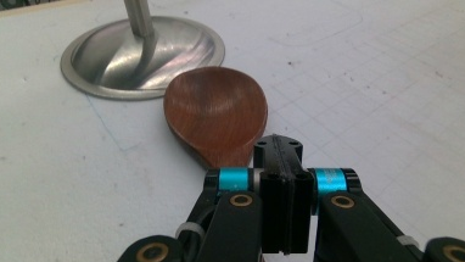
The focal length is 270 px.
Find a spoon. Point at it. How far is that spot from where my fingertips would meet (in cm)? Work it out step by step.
Where the fingertips would meet: pixel (272, 163), depth ≈ 11.4 cm
Spoon: pixel (214, 100), depth ≈ 19.6 cm
Forward = object depth − fingertip depth = 19.6 − 11.4 = 8.2 cm
Right of the fingertips ≈ -3.5 cm
Down from the fingertips ≈ -4.1 cm
Straight-line distance = √(forward² + right² + down²) = √(8.2² + (-3.5)² + (-4.1)²) = 9.8 cm
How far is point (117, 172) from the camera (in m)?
0.164
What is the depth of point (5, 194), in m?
0.150
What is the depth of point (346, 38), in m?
0.295
